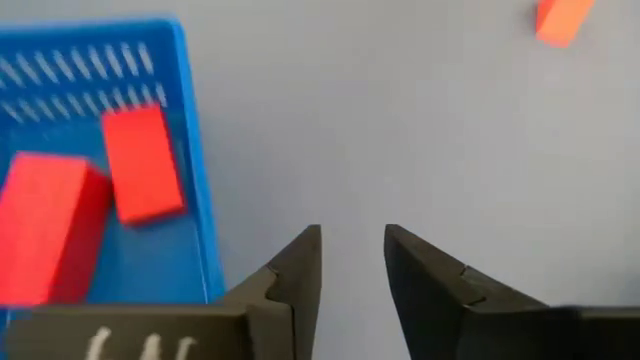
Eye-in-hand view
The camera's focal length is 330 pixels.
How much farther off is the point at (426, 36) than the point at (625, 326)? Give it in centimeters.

22.1 cm

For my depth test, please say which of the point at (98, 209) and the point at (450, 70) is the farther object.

the point at (450, 70)

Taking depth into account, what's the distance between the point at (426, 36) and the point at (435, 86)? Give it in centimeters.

4.7 cm

